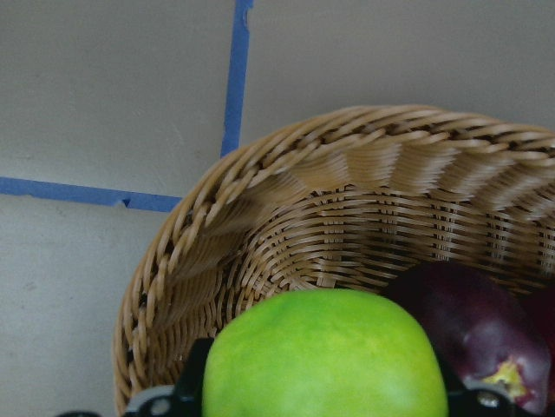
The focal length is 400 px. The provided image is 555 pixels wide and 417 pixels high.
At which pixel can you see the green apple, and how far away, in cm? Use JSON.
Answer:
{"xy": [325, 356], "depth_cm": 12.5}

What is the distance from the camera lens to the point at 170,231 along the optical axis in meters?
0.172

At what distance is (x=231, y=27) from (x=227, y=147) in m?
0.068

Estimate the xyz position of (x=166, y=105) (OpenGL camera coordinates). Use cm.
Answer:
(-6.5, 5.9, -23.3)

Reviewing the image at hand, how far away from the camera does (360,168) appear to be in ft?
0.683

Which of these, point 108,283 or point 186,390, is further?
point 108,283

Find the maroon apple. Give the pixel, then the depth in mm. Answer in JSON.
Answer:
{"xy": [473, 326], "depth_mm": 172}

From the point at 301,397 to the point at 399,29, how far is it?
206 mm

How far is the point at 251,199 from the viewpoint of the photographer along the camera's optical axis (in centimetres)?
19.4

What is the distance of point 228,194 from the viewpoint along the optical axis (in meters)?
0.171

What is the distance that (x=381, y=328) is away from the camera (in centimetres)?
13.1

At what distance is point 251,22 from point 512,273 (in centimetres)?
21.5

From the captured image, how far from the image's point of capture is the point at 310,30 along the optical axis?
23.2cm

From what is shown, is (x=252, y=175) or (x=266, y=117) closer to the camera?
(x=252, y=175)

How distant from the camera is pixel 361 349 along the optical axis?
0.411 ft

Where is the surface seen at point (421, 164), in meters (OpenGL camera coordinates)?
(0.070, 0.022, -0.200)

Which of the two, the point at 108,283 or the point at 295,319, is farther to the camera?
the point at 108,283

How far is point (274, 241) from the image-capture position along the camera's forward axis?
23.4 cm

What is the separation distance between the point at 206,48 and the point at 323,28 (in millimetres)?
68
